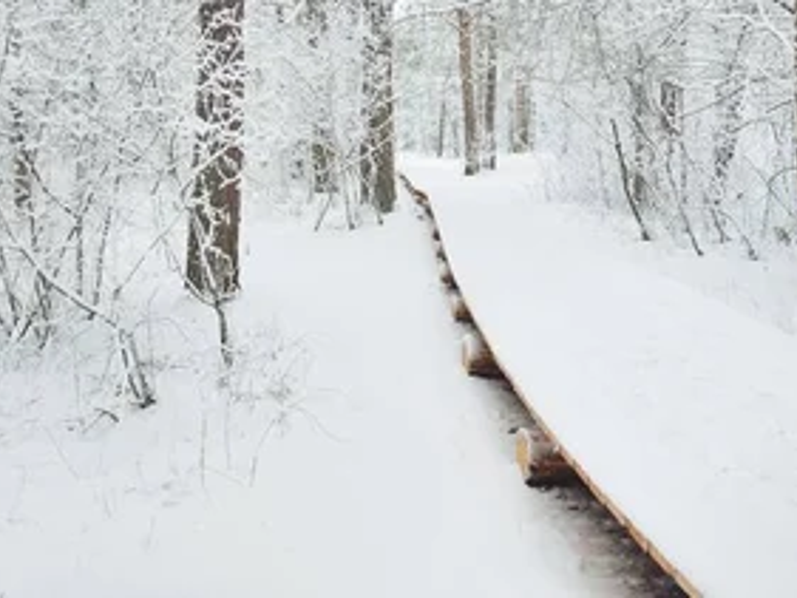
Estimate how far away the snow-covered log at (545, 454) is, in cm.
410.7
